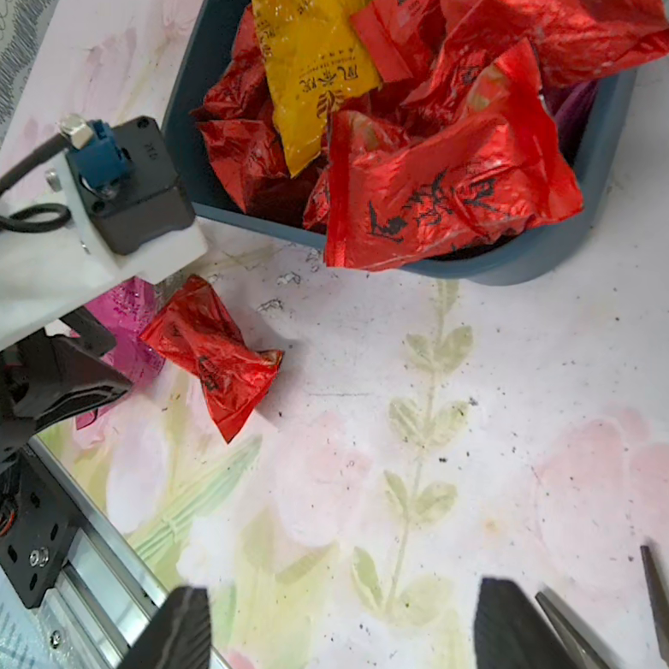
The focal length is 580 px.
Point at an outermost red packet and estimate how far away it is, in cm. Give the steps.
Pixel: (192, 334)
Endpoints: (161, 310), (259, 401)
Size in pixels = sqrt((259 - 161)^2 + (401 - 310)^2) = 134 px
Physical size: about 7.7 cm
Depth = focal length * physical size / size in pixels = 580 * 7.7 / 134 = 33.3 cm
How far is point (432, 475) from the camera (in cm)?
27.0
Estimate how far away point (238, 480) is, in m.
0.334
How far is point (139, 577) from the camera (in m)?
0.360
